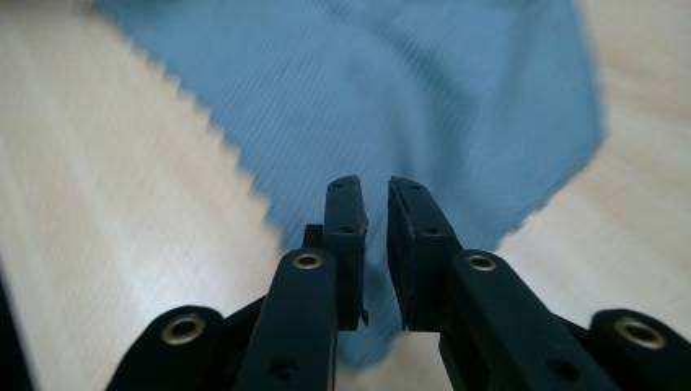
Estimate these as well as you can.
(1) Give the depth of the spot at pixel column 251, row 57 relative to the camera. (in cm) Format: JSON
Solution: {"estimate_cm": 17.3}
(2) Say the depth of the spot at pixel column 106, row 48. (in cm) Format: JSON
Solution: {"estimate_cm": 17.9}
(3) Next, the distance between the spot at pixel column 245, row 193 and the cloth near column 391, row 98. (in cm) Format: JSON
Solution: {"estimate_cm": 7.5}
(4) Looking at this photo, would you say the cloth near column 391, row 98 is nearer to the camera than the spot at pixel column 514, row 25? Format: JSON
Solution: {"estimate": true}
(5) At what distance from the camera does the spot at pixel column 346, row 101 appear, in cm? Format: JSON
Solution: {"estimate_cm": 15.9}
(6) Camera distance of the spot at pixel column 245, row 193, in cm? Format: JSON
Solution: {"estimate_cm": 13.7}
